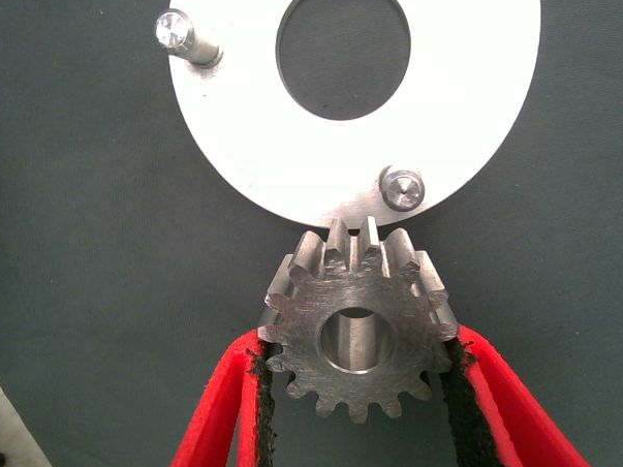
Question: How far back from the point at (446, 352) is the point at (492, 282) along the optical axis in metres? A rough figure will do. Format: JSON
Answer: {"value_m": 0.08}

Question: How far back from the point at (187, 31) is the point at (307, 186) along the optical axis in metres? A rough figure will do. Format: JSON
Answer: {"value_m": 0.03}

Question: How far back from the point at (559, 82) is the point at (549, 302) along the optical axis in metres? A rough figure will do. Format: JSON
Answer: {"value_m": 0.02}

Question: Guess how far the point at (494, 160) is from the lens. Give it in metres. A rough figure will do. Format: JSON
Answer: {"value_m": 0.15}

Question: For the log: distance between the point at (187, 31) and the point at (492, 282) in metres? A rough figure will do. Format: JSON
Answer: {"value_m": 0.15}

